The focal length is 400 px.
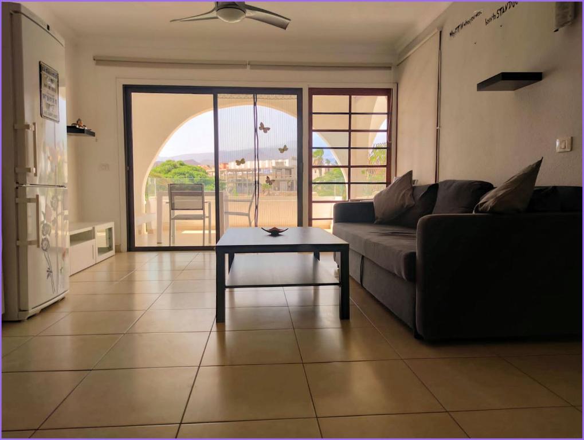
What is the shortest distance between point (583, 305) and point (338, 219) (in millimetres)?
2314

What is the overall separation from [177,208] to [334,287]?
3259 millimetres

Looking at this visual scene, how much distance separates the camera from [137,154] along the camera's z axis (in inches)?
277

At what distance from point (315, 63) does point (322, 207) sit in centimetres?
191

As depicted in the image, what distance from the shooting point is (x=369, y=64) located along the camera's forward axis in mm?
5246

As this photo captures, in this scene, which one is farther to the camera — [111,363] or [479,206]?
[479,206]

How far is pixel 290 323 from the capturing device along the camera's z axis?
2330 mm

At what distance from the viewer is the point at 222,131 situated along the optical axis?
5.32 meters

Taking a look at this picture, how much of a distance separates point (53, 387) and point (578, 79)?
3.06 m

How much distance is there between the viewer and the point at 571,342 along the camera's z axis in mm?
1996

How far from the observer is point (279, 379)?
1.61 m

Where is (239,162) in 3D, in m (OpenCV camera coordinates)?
(-0.72, -0.78, 5.40)

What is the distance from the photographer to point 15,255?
7.77 ft

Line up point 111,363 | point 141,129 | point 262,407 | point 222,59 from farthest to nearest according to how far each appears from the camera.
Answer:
point 141,129 → point 222,59 → point 111,363 → point 262,407

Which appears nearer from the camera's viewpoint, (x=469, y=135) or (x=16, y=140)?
(x=16, y=140)

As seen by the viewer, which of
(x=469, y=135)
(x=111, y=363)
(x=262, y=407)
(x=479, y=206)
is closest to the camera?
(x=262, y=407)

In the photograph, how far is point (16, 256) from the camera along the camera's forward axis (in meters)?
2.37

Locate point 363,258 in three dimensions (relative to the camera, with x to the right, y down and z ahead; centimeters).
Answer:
(54, 29, 299)

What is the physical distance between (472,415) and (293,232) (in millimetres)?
1926

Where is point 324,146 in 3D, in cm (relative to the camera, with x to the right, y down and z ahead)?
(44, -102, 547)

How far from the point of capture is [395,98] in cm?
534

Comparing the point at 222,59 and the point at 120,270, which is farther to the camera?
the point at 222,59

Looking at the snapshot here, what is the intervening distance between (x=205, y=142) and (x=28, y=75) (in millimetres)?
3801
